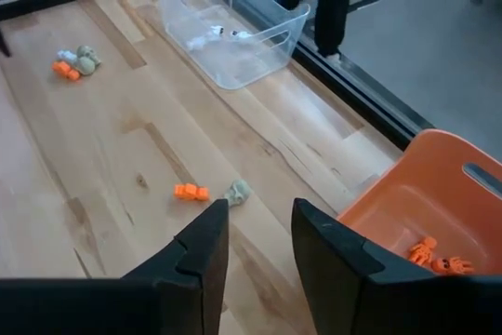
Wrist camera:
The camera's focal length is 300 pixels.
<question>To separate the orange trinket at (191, 192) from the gripper, is it good advice to move the orange trinket at (191, 192) toward the camera image's left?
a: no b: yes</question>
<answer>b: yes</answer>
<question>If a tool sits on the left side of the orange trinket at (191, 192) in the camera's view and pushes it sideways, will the orange trinket at (191, 192) move away from the gripper?
a: yes b: no</question>
<answer>b: no</answer>
